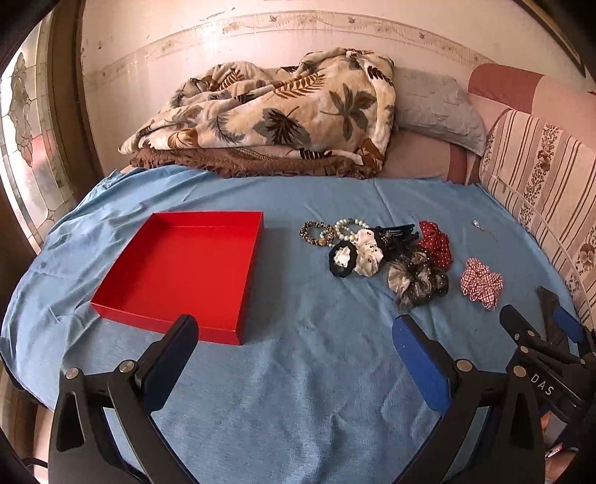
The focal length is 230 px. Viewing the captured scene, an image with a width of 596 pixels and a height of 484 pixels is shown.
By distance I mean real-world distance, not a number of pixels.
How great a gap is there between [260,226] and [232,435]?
315mm

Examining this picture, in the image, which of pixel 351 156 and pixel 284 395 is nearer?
pixel 284 395

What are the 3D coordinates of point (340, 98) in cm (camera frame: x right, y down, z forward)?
(11.1, -38.6, 48.3)

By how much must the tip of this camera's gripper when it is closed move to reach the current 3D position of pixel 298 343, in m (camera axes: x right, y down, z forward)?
(0.003, 0.073, 0.117)

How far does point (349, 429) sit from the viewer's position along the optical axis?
0.167 m

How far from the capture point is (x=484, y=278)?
27.3 cm

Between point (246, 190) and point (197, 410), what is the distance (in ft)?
1.557

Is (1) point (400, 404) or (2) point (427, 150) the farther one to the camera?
(2) point (427, 150)

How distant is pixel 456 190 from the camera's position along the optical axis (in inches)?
22.32

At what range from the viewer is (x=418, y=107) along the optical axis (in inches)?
19.32

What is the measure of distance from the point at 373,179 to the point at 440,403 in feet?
2.051

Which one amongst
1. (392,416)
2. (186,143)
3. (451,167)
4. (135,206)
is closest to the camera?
(392,416)

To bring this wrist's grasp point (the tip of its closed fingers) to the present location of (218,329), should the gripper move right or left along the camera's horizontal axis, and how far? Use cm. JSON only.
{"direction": "left", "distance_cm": 8.2}

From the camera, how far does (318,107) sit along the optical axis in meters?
0.493

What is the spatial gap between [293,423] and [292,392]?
1.34 inches

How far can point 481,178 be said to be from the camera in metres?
0.563

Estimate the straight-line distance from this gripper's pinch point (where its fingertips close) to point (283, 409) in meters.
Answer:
0.135

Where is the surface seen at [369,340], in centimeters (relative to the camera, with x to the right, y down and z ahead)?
(8.8, 10.8, 24.9)

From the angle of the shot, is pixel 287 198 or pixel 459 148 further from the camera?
pixel 459 148

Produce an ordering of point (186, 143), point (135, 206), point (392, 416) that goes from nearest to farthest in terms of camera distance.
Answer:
point (392, 416) < point (135, 206) < point (186, 143)

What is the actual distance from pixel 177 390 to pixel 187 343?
0.167 meters

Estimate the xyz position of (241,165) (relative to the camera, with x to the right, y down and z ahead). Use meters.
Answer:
(-0.153, -0.233, 0.593)

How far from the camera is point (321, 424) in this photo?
172mm

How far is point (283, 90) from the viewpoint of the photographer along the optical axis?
20.33 inches

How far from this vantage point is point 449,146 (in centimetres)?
56.9

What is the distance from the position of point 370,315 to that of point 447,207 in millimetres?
405

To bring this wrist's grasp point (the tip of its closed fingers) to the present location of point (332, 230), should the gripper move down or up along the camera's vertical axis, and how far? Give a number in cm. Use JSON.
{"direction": "up", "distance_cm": 6.8}
